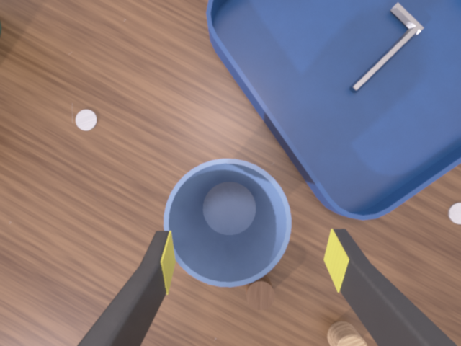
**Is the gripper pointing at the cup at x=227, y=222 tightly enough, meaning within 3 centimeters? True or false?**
false

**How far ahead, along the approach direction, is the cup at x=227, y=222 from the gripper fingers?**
roughly 8.1 centimeters

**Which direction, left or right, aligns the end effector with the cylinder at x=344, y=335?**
right

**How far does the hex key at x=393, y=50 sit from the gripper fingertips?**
roughly 22.5 centimeters

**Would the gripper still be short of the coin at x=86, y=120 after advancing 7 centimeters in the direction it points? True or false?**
true

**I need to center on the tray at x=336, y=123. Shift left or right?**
right

